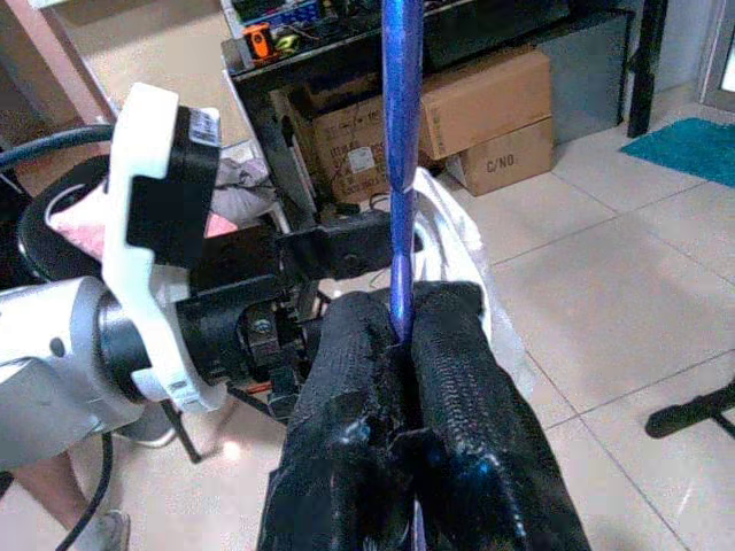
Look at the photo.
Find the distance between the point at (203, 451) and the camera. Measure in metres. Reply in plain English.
1.134 meters.
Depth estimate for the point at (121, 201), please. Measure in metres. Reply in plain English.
That's 0.134 meters.
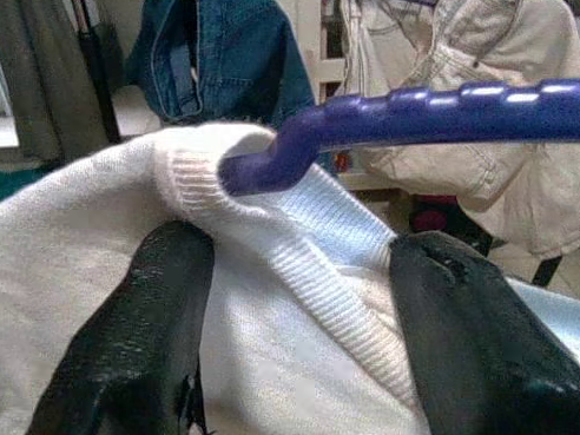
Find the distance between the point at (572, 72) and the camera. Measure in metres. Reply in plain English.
0.627 meters.
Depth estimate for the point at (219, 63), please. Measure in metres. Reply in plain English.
That's 0.591 meters.
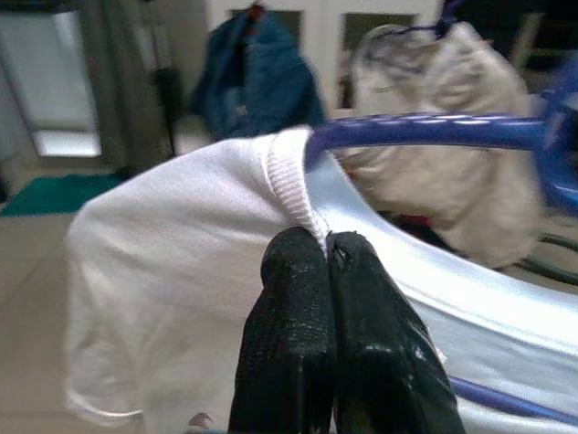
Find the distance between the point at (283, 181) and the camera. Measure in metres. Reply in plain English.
0.095 meters.
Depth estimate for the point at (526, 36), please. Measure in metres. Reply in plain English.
That's 0.666 meters.
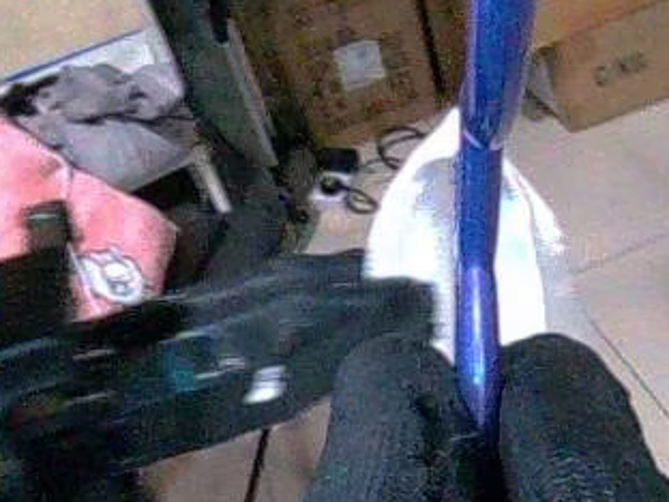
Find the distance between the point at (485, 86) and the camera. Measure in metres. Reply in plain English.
0.083 meters.
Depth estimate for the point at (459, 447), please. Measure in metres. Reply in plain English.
That's 0.074 meters.
